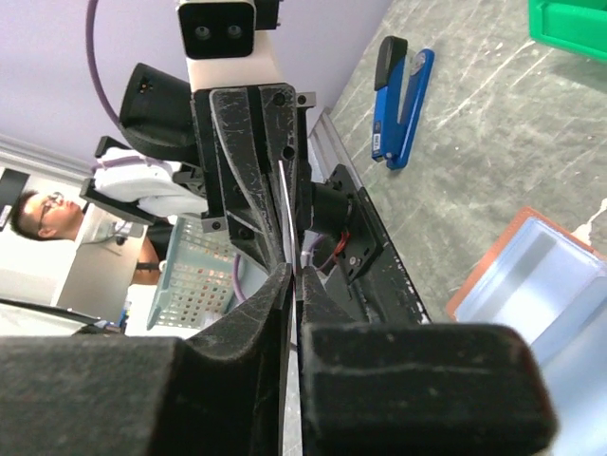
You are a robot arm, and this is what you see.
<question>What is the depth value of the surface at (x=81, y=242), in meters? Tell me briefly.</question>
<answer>The distance from the camera to the surface at (x=81, y=242) is 0.920 meters.</answer>
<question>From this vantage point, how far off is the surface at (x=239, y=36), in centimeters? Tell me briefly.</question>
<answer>The camera sees the surface at (x=239, y=36) at a depth of 21.7 centimeters.</answer>
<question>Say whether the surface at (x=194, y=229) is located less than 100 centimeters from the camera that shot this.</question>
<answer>yes</answer>
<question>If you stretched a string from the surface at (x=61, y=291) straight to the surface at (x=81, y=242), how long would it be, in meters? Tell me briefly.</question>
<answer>The surface at (x=61, y=291) and the surface at (x=81, y=242) sit about 0.123 meters from each other.</answer>
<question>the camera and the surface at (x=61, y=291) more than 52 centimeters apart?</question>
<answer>yes</answer>
